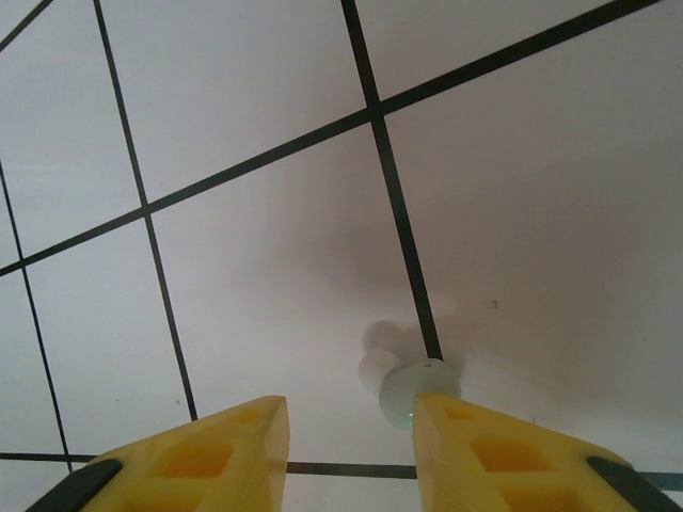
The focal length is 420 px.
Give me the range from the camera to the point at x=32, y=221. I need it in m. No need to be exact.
Around 0.20m.

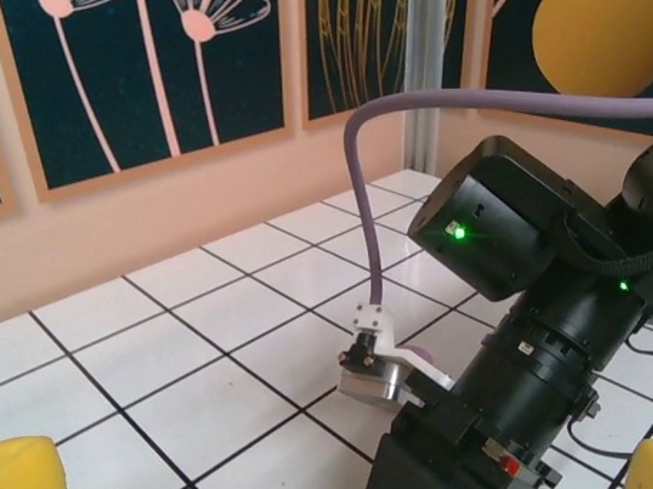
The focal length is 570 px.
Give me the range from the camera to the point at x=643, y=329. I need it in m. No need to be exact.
Around 0.52m.

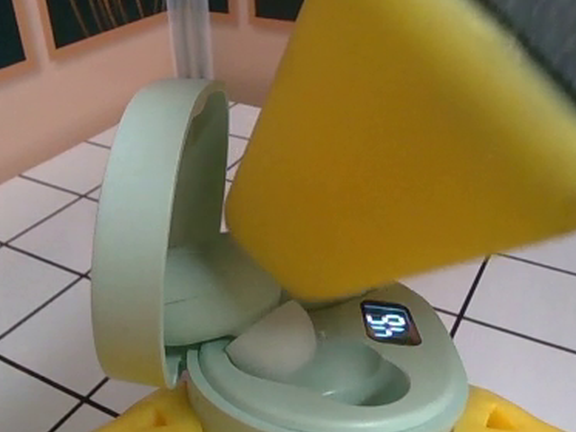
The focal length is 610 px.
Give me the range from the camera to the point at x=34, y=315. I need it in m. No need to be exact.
Around 0.49m.

